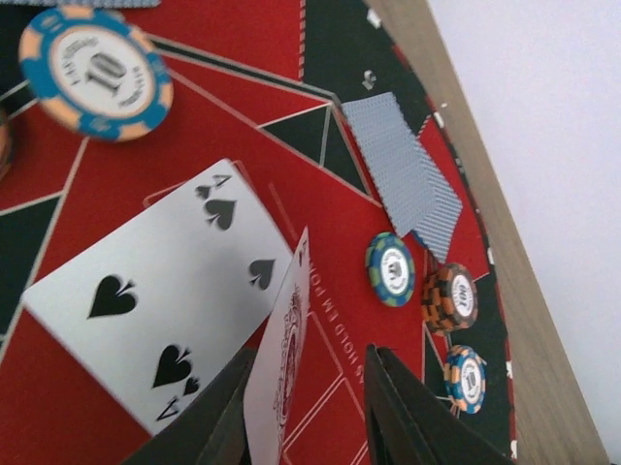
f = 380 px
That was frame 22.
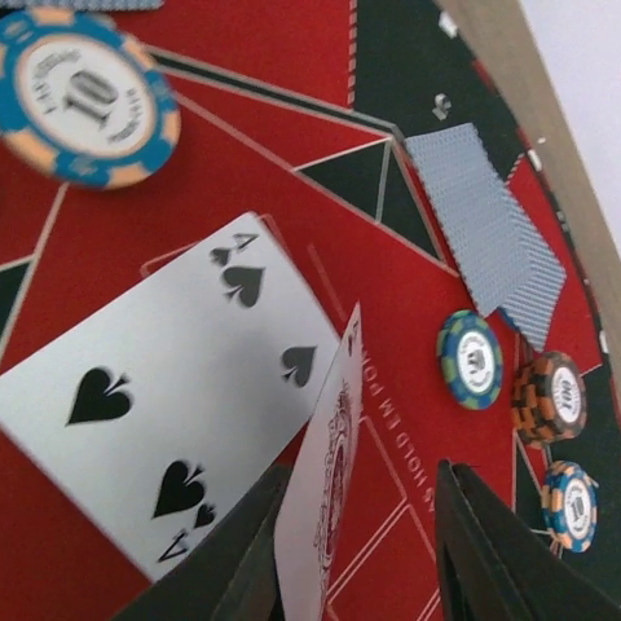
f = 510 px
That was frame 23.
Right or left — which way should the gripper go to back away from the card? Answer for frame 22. right
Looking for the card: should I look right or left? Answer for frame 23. left
